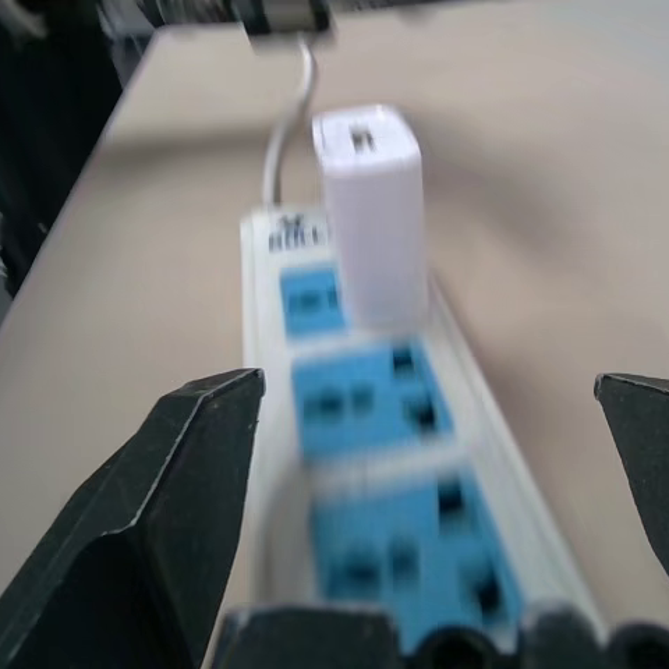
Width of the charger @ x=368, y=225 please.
~2.4 centimeters
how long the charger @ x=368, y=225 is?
~5.9 centimeters
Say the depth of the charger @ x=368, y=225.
~13.4 centimeters
